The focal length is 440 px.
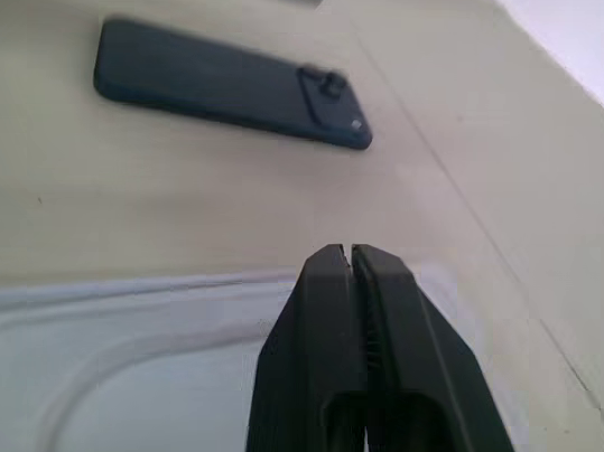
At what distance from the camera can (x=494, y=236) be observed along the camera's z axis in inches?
10.79

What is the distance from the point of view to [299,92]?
0.882ft

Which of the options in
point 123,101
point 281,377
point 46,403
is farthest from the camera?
point 123,101

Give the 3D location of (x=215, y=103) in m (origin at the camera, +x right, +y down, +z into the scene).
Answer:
(-0.044, -0.063, 0.228)

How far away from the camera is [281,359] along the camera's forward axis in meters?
0.064

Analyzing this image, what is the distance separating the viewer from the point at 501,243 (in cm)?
27.3

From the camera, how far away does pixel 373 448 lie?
2.42 inches

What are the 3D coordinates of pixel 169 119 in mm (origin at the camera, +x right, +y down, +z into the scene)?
(-65, -53, 219)

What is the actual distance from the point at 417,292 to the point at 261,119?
0.183 m

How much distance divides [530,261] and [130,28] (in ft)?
0.881

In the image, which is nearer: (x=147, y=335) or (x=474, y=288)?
(x=147, y=335)

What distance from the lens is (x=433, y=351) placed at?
0.205ft

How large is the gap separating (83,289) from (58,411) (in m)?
0.039

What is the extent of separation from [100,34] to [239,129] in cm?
9.3

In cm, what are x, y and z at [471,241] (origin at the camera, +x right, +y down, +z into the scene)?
(10.1, 0.9, 26.2)

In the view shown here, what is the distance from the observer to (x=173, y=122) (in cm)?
21.9

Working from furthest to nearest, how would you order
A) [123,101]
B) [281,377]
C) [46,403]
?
[123,101] → [46,403] → [281,377]

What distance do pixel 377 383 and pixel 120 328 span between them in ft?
0.365

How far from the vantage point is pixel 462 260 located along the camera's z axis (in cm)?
24.8

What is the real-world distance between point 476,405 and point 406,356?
1.1cm

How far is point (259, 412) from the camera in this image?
6.1 cm

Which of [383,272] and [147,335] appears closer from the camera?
[383,272]

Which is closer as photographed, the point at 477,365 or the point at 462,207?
the point at 477,365
